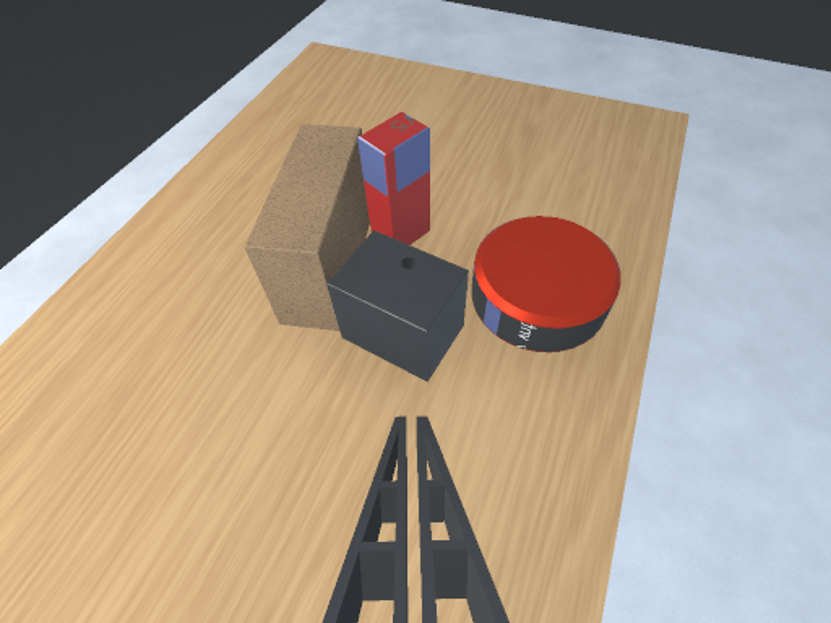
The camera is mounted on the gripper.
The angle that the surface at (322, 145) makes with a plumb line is 90°.
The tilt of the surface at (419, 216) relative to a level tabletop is 90°.
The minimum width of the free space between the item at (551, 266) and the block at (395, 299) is 1.0 cm.
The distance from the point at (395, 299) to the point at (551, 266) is 9.7 cm.
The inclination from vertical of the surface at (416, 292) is 90°.
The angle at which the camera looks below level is 55°.
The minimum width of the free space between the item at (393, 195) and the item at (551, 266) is 4.9 cm.
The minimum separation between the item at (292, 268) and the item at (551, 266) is 7.8 cm.
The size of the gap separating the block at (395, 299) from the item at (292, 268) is 0.4 cm.
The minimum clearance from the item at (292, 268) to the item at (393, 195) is 0.5 cm.
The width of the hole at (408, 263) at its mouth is 0.8 cm.
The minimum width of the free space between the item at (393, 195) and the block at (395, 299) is 2.7 cm.
